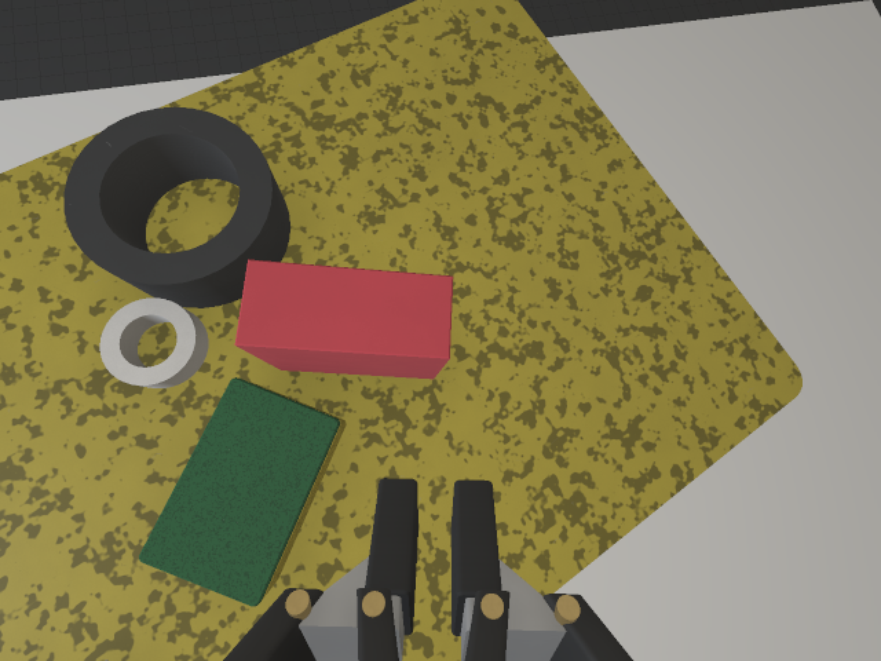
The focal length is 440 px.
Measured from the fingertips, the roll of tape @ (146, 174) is twenty-nine centimetres away.
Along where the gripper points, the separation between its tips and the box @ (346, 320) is ten centimetres.
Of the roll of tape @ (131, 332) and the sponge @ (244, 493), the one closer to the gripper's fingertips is the sponge.
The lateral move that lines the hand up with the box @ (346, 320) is four centimetres left.
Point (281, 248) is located twenty-three centimetres from the end effector's fingertips.
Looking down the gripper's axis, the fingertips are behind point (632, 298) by twenty centimetres.
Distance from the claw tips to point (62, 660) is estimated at twenty-seven centimetres.
